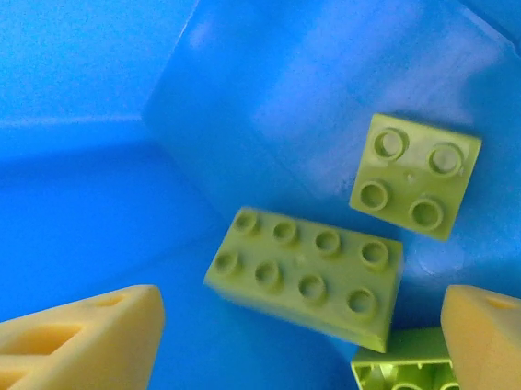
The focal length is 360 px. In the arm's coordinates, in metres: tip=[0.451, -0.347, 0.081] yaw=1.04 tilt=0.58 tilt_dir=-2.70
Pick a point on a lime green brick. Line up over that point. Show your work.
Lime green brick: pixel (326, 279)
Where the gripper would land: (346, 264)
Gap right in the picture: about -0.006 m
Gap up in the picture: about -0.004 m
Picture right, in the arm's axes = (cos(yaw), sin(yaw)) = (cos(1.04), sin(1.04)) = (0.506, 0.862)
Picture up, in the arm's axes = (-sin(yaw), cos(yaw)) = (-0.862, 0.506)
Move = gap right * picture right + gap up * picture up = -0.006 * (0.506, 0.862) + (-0.004) * (-0.862, 0.506) = (0.000, -0.007) m
New position = tip + move = (0.451, -0.347) + (0.000, -0.007) = (0.451, -0.354) m
Length of the move = sqrt(0.000^2 + (-0.007)^2) = 0.007 m
Lined up to begin with (within 0.02 m)? 0.007 < 0.02, so yes
